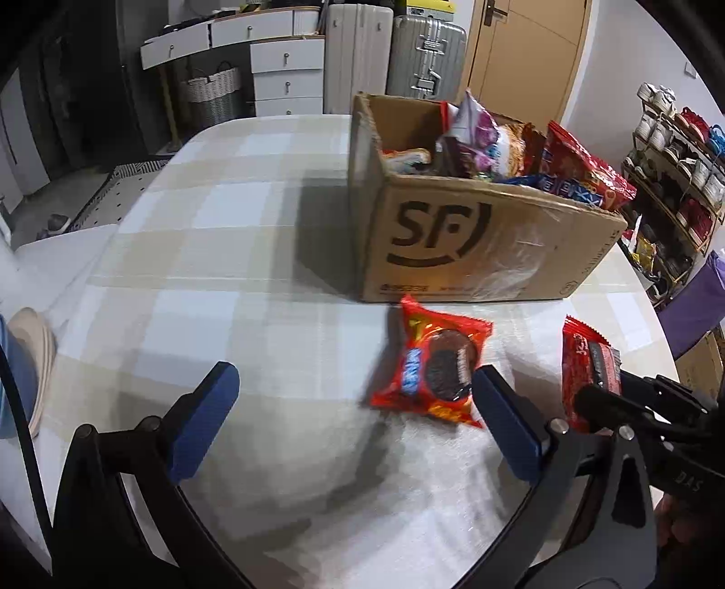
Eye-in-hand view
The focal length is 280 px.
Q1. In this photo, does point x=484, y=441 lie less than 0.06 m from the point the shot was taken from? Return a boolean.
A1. False

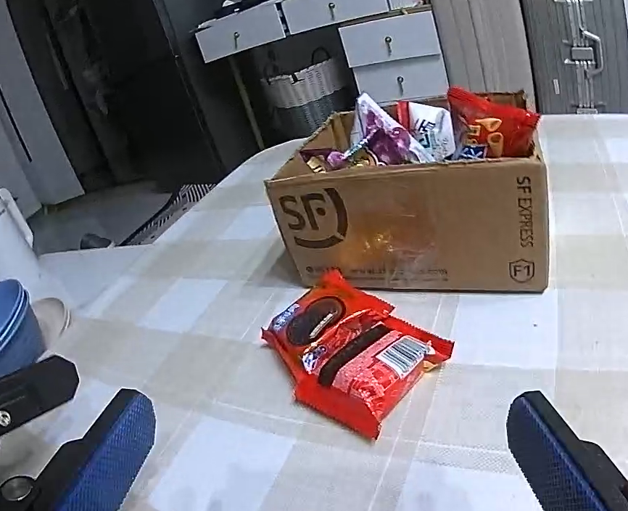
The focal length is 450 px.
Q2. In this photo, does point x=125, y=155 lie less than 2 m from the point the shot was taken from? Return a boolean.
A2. False

